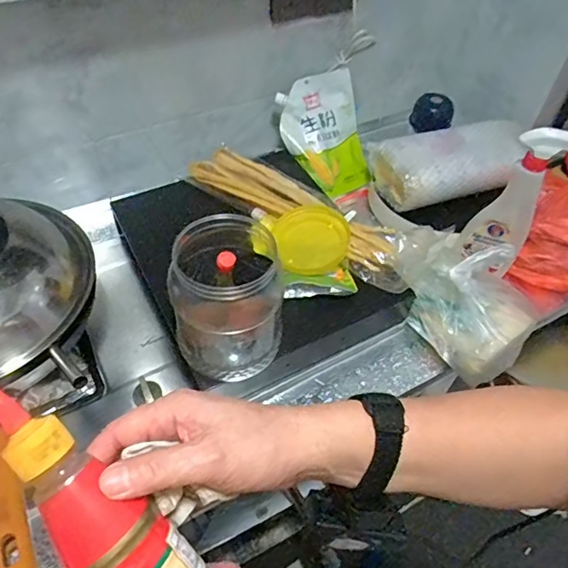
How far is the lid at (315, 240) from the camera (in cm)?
74.3
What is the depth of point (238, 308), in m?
0.556
